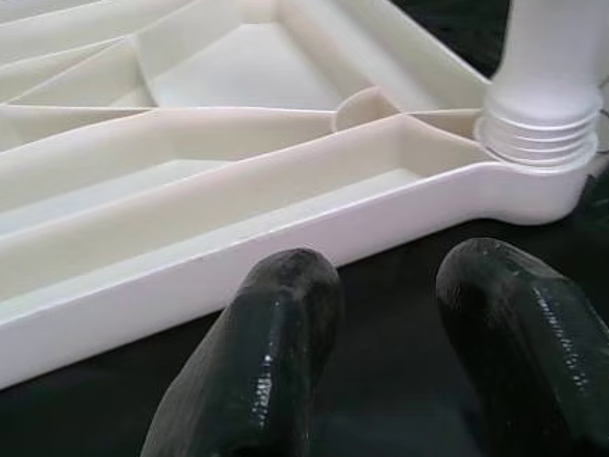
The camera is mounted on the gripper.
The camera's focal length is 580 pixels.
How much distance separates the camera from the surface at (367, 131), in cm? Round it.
The camera is 26 cm from the surface at (367, 131).
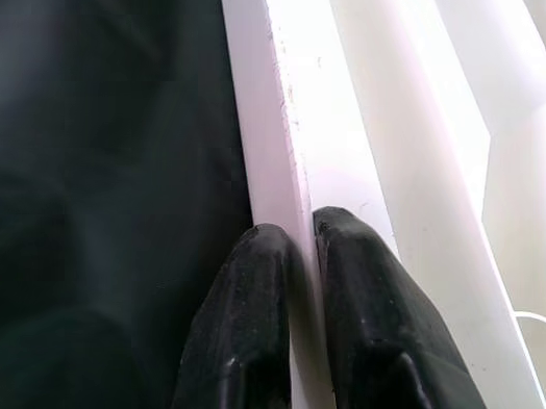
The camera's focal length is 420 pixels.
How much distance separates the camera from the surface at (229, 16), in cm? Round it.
The camera is 14 cm from the surface at (229, 16).
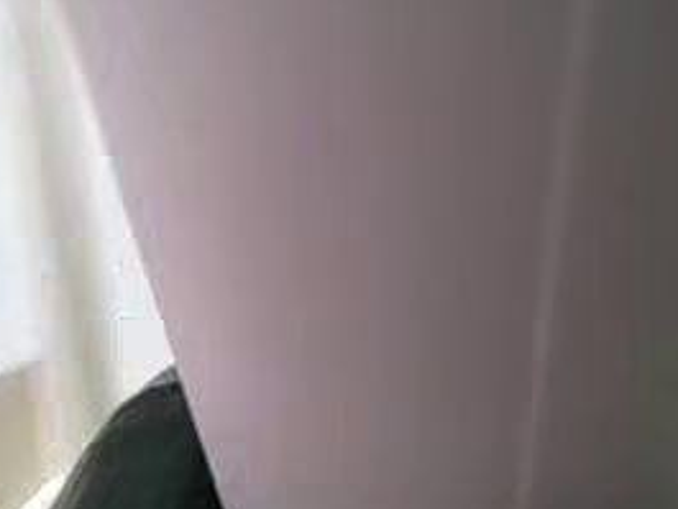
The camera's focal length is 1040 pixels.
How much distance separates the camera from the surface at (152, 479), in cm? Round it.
The camera is 6 cm from the surface at (152, 479).
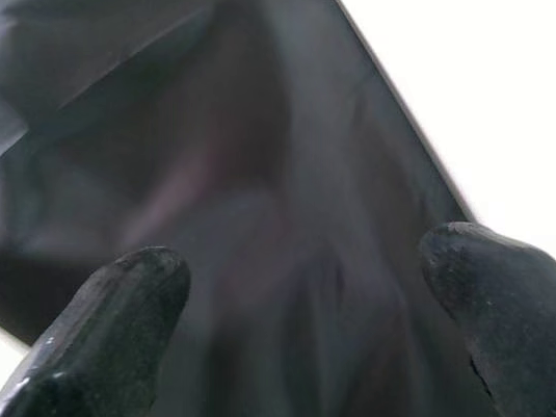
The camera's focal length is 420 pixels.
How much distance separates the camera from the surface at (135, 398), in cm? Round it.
The camera is 7 cm from the surface at (135, 398).
